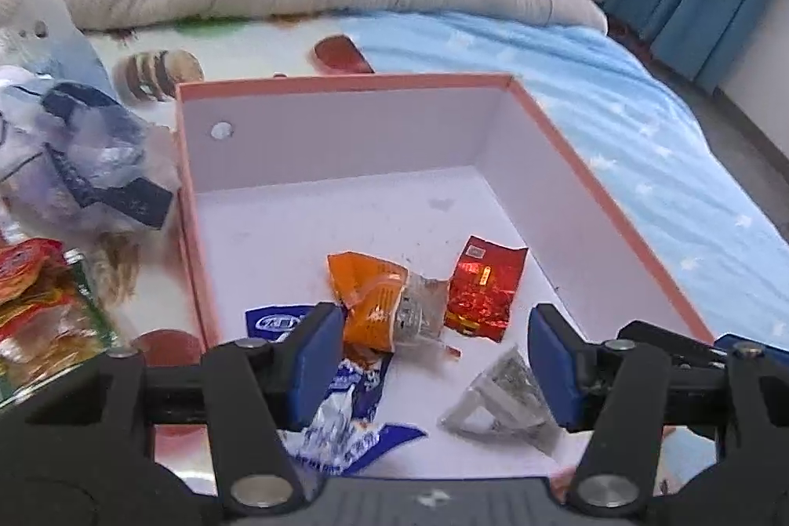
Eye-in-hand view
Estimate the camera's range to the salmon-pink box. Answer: 55.7 centimetres, roughly.
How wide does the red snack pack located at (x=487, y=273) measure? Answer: 5.4 centimetres
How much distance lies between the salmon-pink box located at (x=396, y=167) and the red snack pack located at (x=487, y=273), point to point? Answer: About 13.8 centimetres, straight-line.
